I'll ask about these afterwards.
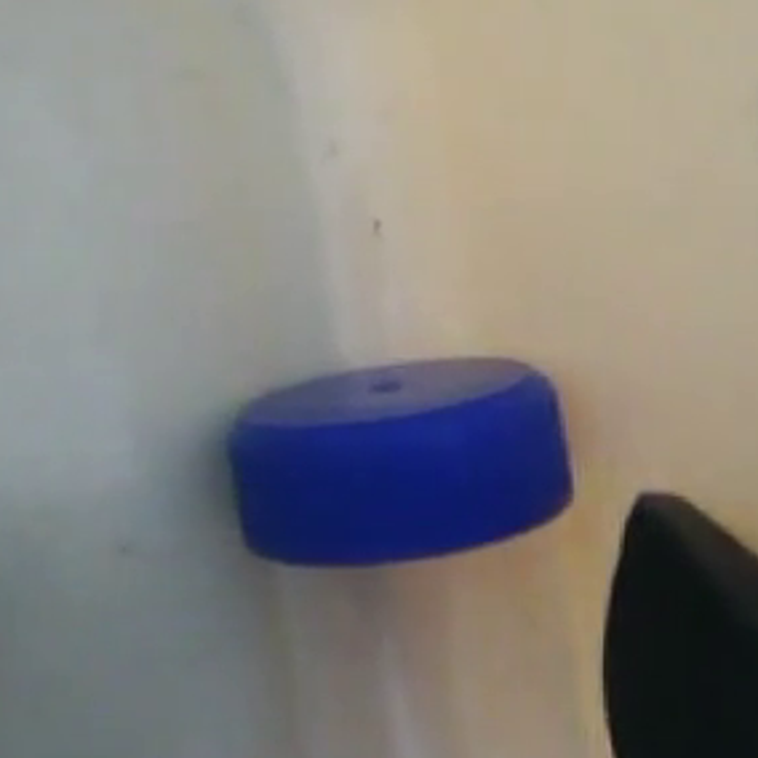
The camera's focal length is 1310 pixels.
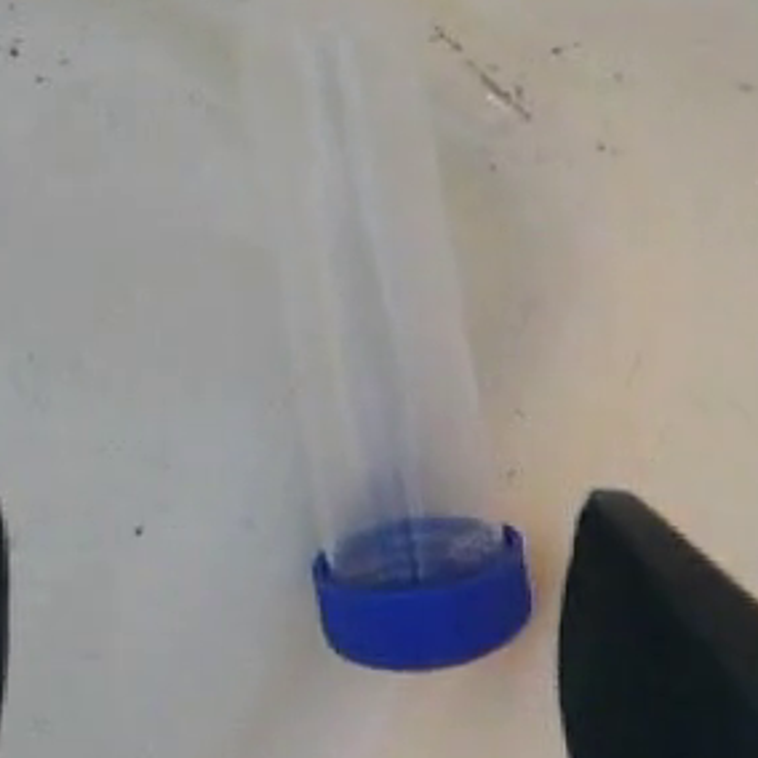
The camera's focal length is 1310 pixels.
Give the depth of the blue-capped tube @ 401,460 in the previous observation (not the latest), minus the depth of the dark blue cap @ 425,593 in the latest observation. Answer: -3.4 in
